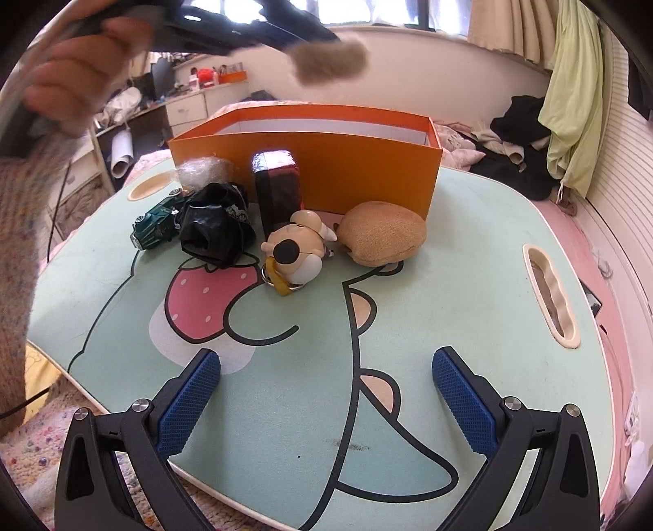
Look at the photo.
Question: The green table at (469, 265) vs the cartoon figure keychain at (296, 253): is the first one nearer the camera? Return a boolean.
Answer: False

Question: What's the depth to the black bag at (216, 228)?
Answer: Its depth is about 13.4 cm.

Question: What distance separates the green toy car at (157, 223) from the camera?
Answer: Estimated at 16.1 cm.

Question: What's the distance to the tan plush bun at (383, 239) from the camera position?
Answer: About 13.6 cm from the camera.

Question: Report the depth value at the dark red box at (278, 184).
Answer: 13.3 cm.

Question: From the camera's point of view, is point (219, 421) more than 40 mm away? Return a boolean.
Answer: True

